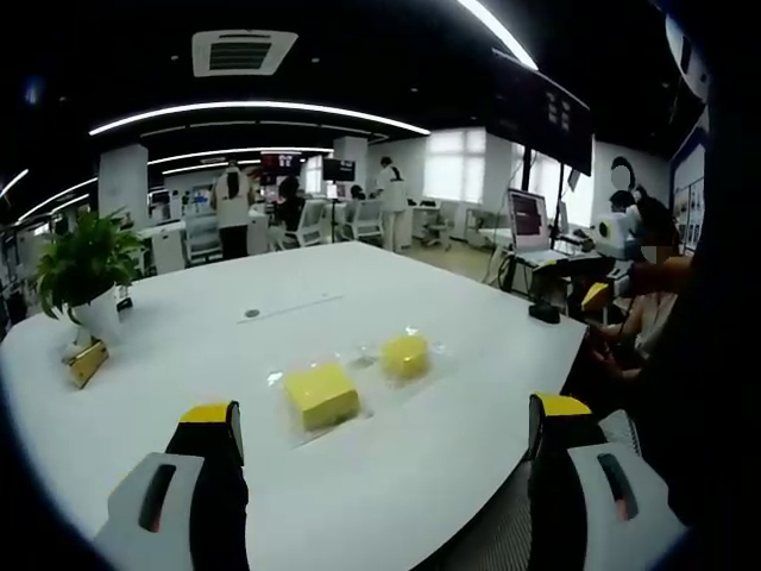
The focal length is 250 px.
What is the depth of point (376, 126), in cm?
542.6
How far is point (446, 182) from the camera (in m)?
5.213
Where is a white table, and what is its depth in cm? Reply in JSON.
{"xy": [214, 321], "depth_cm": 50.0}
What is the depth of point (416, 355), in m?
0.396
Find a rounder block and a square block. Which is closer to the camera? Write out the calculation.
Rounder block: pixel (404, 355), depth ~ 39.5 cm
Square block: pixel (321, 395), depth ~ 29.5 cm
Comparison: 29.5 < 39.5
Answer: square block
